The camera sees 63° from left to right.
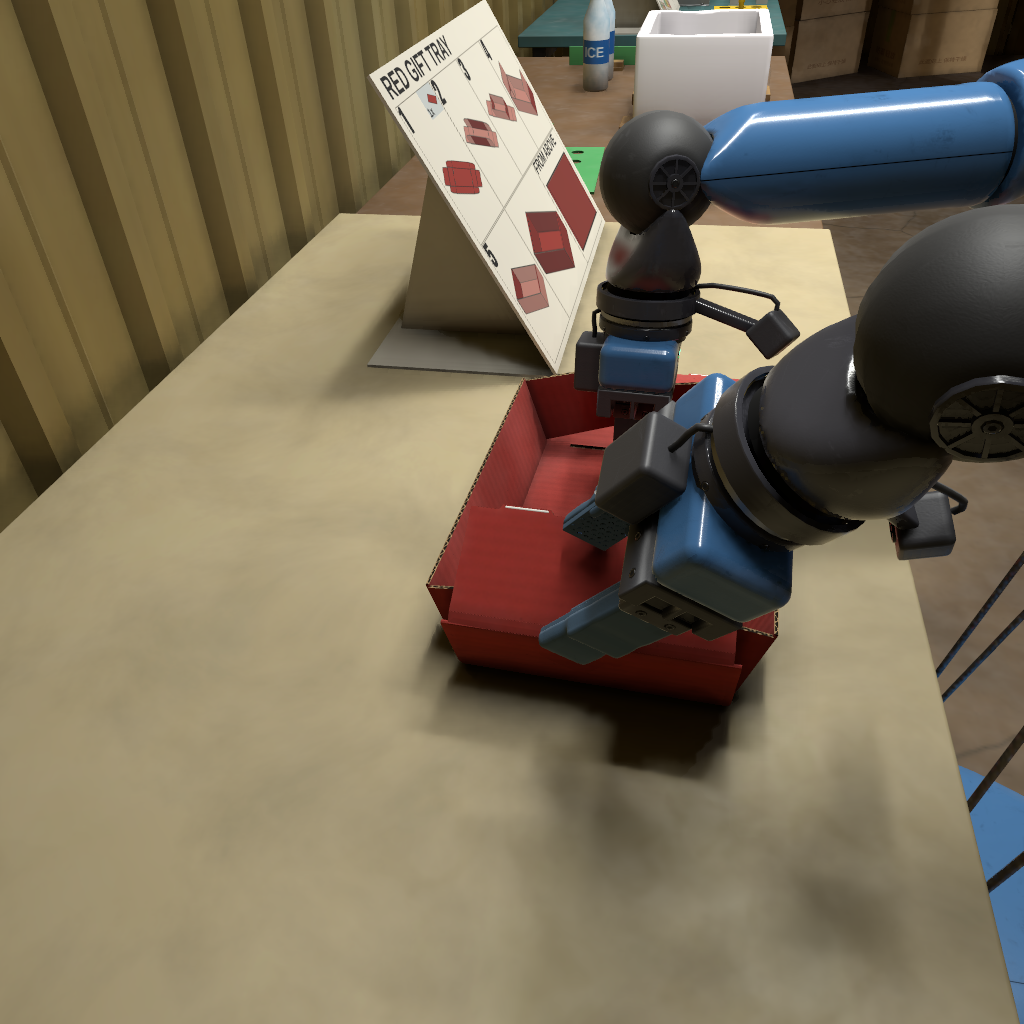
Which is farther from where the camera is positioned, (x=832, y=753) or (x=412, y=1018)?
(x=832, y=753)

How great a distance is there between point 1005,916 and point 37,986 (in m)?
0.925

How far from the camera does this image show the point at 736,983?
37.4 centimetres

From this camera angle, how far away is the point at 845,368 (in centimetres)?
28.1

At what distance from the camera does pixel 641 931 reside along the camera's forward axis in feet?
1.292

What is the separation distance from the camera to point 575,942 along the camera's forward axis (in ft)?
1.283

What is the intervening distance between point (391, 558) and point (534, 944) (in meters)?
0.293

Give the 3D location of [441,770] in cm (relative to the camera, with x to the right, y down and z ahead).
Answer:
(-3.9, 14.5, 46.7)

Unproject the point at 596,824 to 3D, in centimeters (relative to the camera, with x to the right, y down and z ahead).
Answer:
(4.4, 16.4, 43.8)

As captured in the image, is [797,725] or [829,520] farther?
[797,725]

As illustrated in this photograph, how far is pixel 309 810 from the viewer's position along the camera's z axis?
451 mm

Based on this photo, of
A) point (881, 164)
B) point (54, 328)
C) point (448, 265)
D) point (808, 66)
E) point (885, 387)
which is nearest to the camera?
point (885, 387)

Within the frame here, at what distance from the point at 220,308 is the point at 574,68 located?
1.417 metres

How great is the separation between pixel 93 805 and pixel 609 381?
39.7 cm

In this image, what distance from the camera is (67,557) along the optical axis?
0.626m

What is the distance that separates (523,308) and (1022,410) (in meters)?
0.597

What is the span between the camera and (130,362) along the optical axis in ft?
2.789

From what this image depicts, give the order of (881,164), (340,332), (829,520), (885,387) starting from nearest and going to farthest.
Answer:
(885,387) → (829,520) → (881,164) → (340,332)

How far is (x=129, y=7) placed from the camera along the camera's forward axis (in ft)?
2.619

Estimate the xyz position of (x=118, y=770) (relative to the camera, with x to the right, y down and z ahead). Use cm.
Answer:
(-22.4, 14.7, 47.6)

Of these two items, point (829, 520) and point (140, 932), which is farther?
point (140, 932)

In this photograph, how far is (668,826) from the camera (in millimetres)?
435

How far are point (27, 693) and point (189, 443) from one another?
28.1 centimetres
